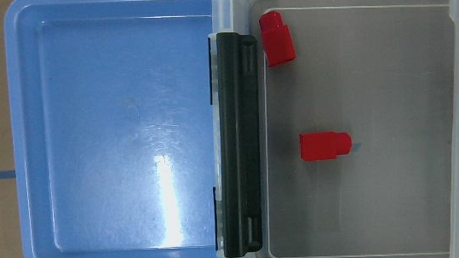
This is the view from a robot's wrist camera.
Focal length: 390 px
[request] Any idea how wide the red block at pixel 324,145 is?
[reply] 3.2 cm
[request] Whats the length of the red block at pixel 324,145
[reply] 6.0 cm
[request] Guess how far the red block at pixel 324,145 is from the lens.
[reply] 44.5 cm
